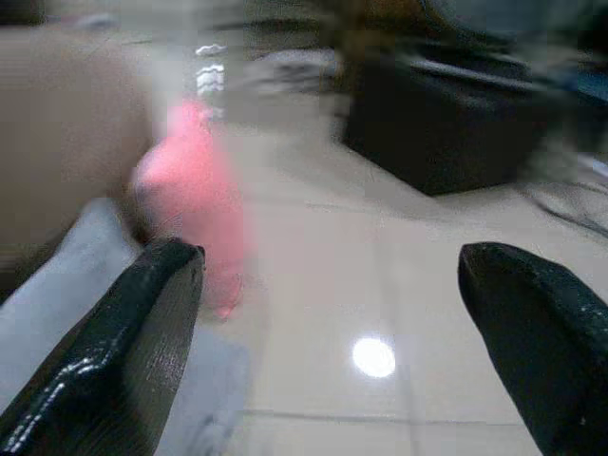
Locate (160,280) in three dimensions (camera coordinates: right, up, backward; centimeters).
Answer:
(-2.7, -1.0, -7.3)

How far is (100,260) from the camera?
1.463 ft

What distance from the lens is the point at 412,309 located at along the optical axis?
0.849m

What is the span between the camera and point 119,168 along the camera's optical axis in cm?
52.9

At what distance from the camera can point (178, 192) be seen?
0.557 m

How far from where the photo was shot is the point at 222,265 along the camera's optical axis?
688mm

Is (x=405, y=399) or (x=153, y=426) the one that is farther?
(x=405, y=399)

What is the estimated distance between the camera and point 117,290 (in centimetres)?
6.9

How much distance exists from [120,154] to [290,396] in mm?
490

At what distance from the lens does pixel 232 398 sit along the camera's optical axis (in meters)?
0.590

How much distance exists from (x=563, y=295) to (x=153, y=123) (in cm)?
65.7

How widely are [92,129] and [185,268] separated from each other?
52.7 cm

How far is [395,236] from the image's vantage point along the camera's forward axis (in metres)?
0.982

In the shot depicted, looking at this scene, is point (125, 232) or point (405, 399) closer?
point (125, 232)

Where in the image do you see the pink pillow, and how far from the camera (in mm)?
[195, 199], 584 mm

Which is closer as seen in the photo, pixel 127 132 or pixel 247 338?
pixel 127 132

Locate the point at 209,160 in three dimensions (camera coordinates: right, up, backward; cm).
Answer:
(-15.6, 10.7, -63.4)

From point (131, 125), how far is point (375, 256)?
0.600 m
